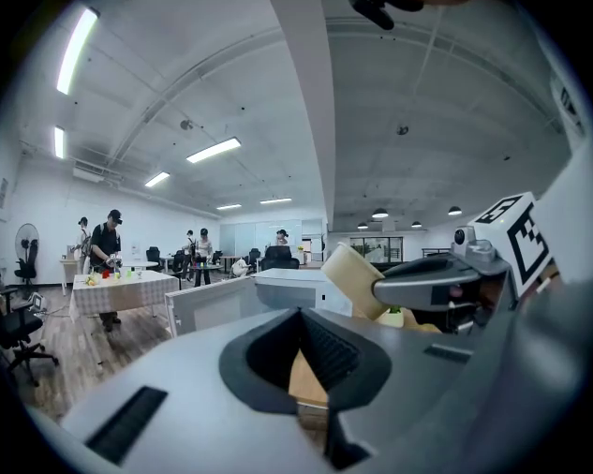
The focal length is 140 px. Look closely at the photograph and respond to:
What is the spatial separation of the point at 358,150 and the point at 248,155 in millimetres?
2765

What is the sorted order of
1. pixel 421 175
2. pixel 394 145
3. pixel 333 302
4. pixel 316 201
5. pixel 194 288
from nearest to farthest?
pixel 194 288, pixel 333 302, pixel 394 145, pixel 421 175, pixel 316 201

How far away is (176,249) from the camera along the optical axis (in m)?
4.369

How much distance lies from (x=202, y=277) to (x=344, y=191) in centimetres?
515.2

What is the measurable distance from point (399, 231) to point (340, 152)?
4.612m

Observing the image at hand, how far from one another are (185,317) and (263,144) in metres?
3.712

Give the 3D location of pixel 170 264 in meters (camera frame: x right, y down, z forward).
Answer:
(-4.574, 1.008, 4.104)

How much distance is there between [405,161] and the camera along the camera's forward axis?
2.879 m

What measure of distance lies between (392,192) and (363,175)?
1.674 metres

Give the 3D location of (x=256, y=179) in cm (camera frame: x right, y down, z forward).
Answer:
(-141.3, -202.8, 465.8)

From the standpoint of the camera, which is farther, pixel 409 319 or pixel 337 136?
pixel 337 136

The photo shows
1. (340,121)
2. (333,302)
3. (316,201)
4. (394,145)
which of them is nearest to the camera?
(333,302)

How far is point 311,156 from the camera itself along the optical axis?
355.9 cm

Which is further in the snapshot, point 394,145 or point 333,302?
point 394,145

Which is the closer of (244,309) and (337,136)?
(244,309)

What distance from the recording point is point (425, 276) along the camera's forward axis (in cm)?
10.1

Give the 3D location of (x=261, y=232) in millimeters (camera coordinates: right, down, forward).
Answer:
(-1430, -174, 5724)

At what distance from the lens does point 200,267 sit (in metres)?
2.752

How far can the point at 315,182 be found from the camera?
16.130 ft

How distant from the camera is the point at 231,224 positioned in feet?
19.558

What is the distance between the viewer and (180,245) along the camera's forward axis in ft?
14.823

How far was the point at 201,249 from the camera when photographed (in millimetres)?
2931

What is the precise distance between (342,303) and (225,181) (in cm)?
545.5
